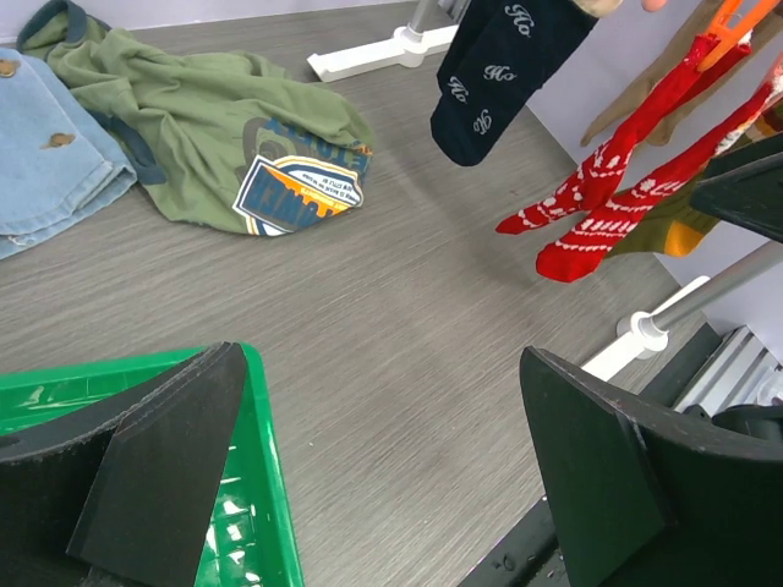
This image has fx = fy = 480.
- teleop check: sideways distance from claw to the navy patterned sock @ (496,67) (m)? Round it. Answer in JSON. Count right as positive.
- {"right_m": 0.10}
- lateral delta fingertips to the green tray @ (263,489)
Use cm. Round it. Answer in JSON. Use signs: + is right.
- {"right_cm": -9}
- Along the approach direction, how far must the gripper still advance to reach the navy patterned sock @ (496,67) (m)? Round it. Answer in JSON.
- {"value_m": 0.37}
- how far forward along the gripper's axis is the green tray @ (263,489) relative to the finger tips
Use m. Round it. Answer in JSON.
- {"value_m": 0.04}
